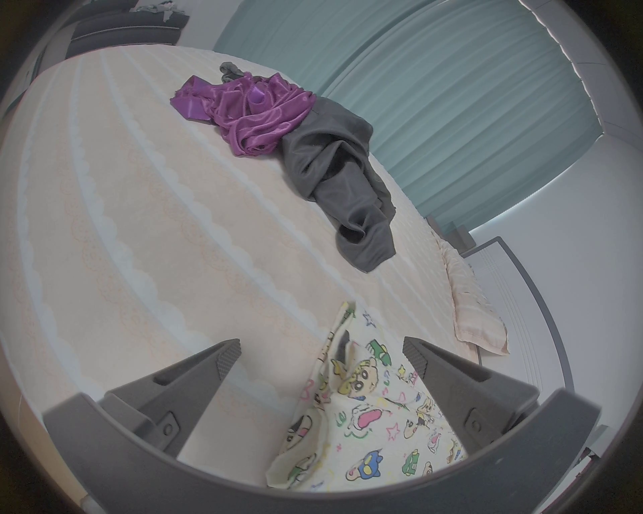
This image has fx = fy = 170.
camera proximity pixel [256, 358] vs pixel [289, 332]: pixel [256, 358]
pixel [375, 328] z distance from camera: 7.6 inches
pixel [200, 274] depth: 4.6 inches
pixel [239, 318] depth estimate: 4.9 inches
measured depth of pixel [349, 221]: 9.9 inches
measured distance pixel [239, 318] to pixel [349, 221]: 7.6 inches
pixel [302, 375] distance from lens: 5.2 inches
